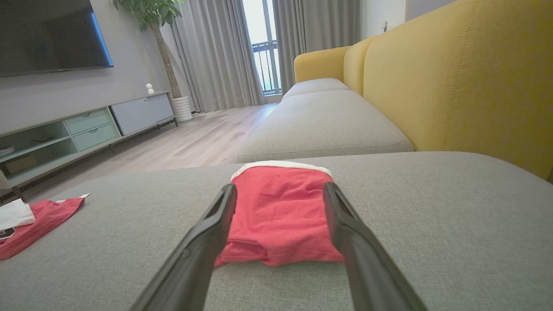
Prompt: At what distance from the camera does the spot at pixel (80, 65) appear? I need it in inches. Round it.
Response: It's about 81 inches away.

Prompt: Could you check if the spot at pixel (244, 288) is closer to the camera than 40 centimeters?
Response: yes

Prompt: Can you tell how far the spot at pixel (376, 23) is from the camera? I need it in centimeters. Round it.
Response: Around 219 centimeters.

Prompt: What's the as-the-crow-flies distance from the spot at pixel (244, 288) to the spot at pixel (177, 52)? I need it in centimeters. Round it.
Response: About 434 centimeters apart.

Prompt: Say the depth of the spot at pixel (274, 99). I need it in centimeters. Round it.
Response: The spot at pixel (274, 99) sits about 378 centimeters away.

